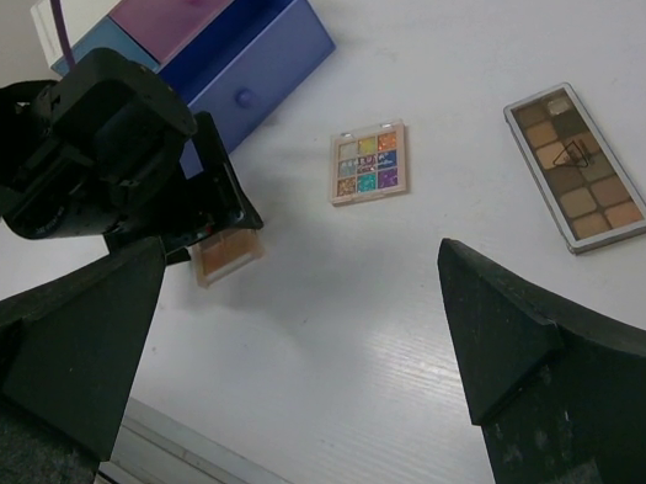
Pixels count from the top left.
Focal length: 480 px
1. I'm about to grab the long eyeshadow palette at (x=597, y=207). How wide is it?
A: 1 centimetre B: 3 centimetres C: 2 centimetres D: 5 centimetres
D
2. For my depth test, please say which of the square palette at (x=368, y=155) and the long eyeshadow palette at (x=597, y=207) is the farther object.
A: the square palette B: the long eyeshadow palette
A
